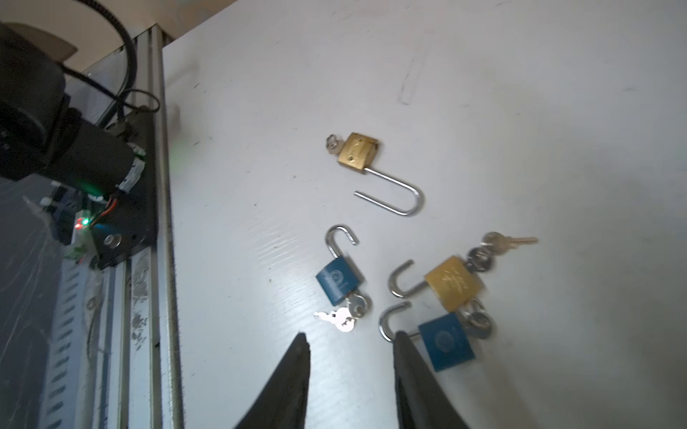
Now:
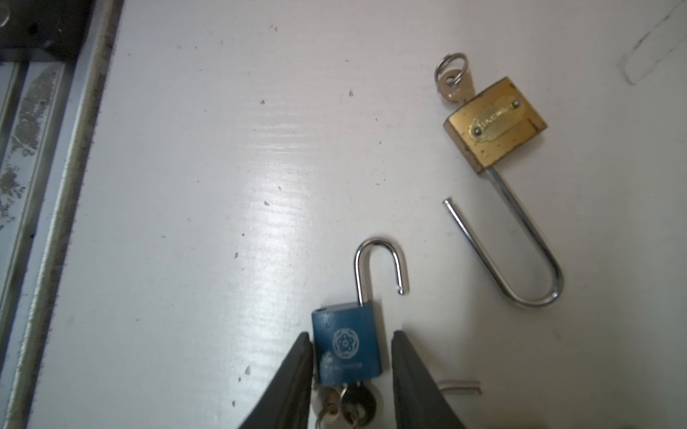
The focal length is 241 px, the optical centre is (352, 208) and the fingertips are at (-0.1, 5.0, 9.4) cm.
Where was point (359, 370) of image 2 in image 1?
[347, 285]
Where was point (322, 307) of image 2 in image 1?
[319, 272]
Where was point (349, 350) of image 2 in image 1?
[338, 279]
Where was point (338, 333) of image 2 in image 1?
[330, 275]
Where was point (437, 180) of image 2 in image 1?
[348, 187]
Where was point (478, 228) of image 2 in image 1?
[375, 195]
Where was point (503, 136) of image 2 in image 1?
[360, 153]
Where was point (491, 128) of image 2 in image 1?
[354, 153]
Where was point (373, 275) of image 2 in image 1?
[338, 244]
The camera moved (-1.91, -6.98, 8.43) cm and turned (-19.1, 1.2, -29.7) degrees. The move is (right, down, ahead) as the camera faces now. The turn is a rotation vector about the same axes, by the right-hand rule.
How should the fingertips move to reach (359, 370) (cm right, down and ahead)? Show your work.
Match in image 1: (347, 285)
Lens distortion: small
Corrected for the turn = (347, 285) rotated by (19.1, -1.2, 29.7) degrees = (326, 192)
Shift in y = 192 - 370 = -178 px
Pixels from centre = 192 - 208 = -16 px
Depth = (focal length * move down - pixels from centre * move ahead) / shift = (241 * (-6.98) - (-16) * 8.43) / (-178) = (-1682.18 - (-134.88)) / (-178) = -1547.3 / (-178) = 8.7 cm
Right of the camera ≈ 0.3 cm
Down from the camera ≈ 5.5 cm
From the fingertips = (right, down, depth) - fingertips = (0.3, 5.5, 8.7) - (-0.1, 5.0, 9.4) = (0.4, 0.5, -0.7) cm
Is that point where the fingertips would close? yes
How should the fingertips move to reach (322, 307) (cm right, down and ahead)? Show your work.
Match in image 1: (319, 272)
Lens distortion: small
Corrected for the turn = (319, 272) rotated by (19.1, -1.2, 29.7) degrees = (308, 168)
Shift in y = 168 - 307 = -139 px
Pixels from centre = 168 - 208 = -40 px
Depth = (focal length * move down - pixels from centre * move ahead) / shift = (241 * (-6.98) - (-40) * 8.43) / (-139) = (-1682.18 - (-337.2)) / (-139) = -1344.98 / (-139) = 9.7 cm
Right of the camera ≈ -1.2 cm
Down from the camera ≈ 3.7 cm
From the fingertips = (right, down, depth) - fingertips = (-1.2, 3.7, 9.7) - (-0.1, 5.0, 9.4) = (-1.1, -1.3, 0.3) cm
Is that point where the fingertips would close? maybe
